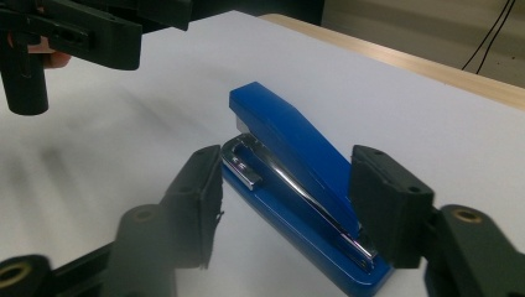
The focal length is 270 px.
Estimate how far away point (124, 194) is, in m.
0.188
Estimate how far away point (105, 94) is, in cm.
29.4
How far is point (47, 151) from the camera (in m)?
0.224
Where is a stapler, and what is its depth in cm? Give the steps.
Pixel: (286, 170)
Opposite edges: (237, 121), (389, 272)
Apparent span = √((389 − 237)² + (272 − 121)²) = 214 px
True span ≈ 12.7 cm
Depth = focal length × true span / apparent span = 270 × 12.7 / 214 = 16.0 cm
